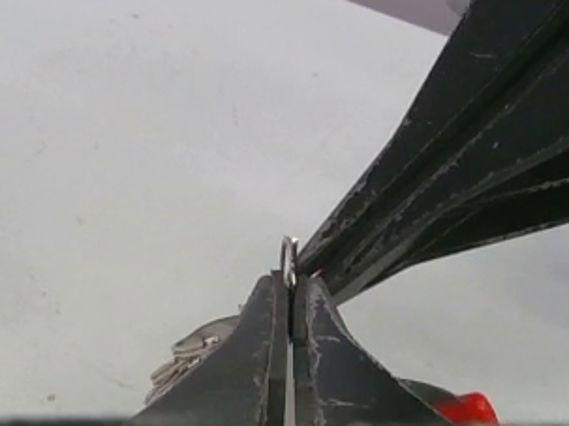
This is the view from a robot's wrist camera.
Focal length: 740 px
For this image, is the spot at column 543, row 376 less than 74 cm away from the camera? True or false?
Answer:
True.
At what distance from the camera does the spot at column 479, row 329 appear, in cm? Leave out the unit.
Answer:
44.9
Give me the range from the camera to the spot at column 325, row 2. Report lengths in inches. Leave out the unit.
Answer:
29.5
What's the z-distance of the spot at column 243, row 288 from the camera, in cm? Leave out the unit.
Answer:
45.1
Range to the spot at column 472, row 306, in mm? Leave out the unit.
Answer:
462
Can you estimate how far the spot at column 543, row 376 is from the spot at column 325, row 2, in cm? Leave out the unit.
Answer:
46.2
